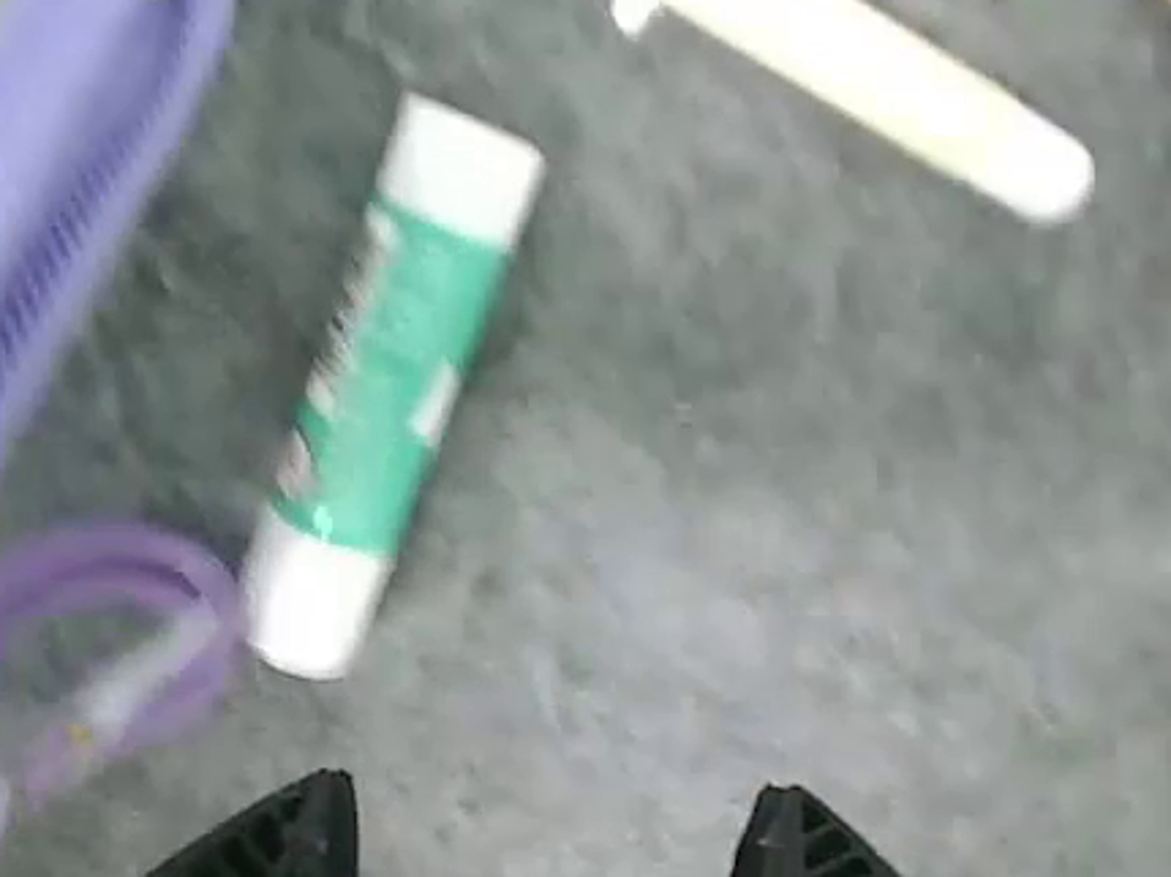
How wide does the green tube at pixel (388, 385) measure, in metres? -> 0.020 metres
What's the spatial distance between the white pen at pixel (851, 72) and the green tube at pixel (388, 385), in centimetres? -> 7.4 centimetres
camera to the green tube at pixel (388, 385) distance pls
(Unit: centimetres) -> 17.0 centimetres
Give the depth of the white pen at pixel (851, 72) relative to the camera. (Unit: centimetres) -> 16.3 centimetres
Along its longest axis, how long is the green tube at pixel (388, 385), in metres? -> 0.084 metres
